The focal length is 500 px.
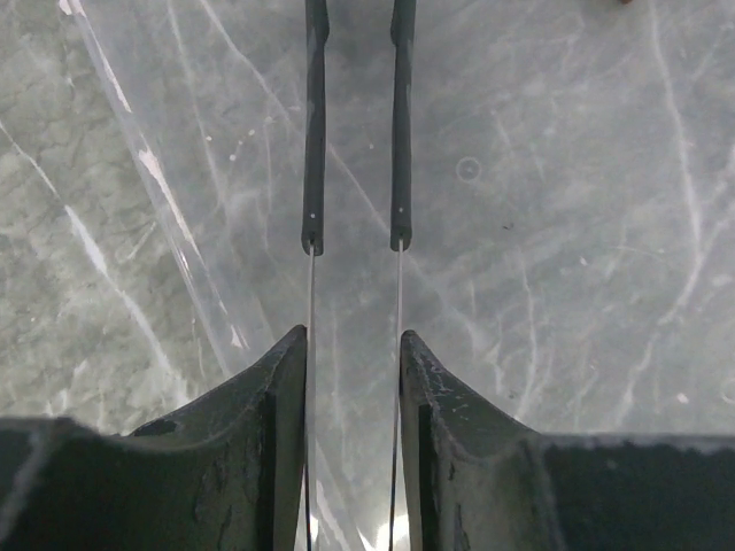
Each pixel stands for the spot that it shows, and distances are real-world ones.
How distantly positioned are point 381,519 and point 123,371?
128mm

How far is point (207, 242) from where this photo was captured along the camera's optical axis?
210 mm

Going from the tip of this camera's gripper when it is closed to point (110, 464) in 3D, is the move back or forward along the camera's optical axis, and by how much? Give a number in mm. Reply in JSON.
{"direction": "back", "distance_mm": 108}

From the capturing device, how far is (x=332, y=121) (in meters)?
0.21

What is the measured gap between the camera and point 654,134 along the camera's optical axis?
0.688 ft

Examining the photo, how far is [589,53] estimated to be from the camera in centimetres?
20.9

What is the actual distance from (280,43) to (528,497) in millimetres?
214

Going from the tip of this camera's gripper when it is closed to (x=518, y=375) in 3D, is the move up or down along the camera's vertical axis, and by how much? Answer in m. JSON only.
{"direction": "down", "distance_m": 0.025}

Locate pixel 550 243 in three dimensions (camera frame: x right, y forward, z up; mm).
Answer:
(79, 211, 14)

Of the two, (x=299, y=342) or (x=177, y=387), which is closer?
(x=299, y=342)

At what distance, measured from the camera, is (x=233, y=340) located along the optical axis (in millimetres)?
212

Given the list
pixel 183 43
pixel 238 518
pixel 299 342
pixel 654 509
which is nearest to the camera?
pixel 654 509

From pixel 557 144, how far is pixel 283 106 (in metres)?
0.12

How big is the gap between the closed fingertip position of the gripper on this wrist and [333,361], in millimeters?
66

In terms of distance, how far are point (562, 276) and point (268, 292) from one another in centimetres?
12.6

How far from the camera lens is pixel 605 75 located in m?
0.21

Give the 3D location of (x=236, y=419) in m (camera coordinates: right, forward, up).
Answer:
(-0.021, 0.080, -0.023)

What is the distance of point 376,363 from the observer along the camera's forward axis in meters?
0.21

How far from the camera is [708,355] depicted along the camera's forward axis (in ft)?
0.70

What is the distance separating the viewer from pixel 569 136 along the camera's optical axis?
0.21 metres

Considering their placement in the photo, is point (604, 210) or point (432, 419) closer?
point (432, 419)

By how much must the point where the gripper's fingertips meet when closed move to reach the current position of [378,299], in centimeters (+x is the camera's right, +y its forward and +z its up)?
(0.8, 6.2, 0.8)

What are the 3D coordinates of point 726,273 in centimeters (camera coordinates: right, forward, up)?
(15.7, 21.1, 0.1)

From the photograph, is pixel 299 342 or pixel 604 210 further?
pixel 604 210

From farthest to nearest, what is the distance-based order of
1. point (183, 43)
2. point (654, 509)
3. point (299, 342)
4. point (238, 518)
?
point (183, 43), point (299, 342), point (238, 518), point (654, 509)

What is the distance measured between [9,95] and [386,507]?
9.31 inches

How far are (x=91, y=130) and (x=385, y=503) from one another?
0.663ft
